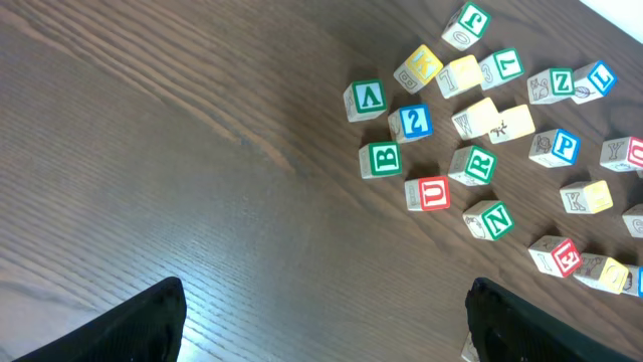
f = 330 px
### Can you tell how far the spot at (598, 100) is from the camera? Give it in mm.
387 millimeters

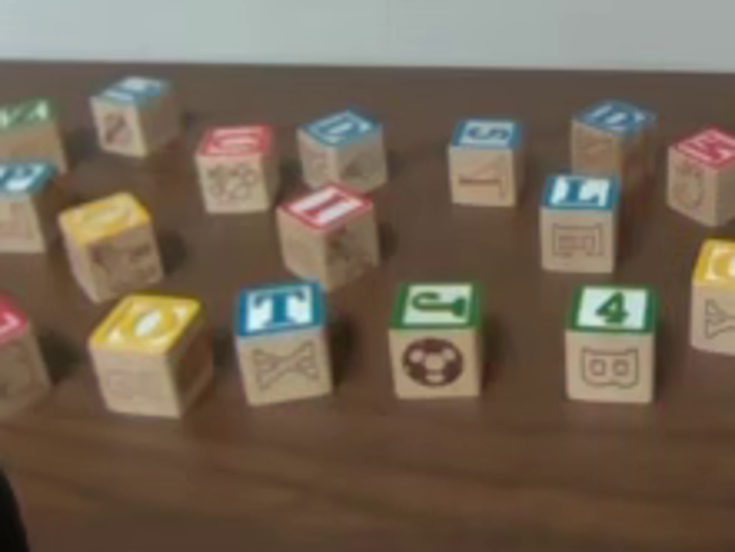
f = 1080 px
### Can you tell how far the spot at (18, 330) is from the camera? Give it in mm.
405 millimeters

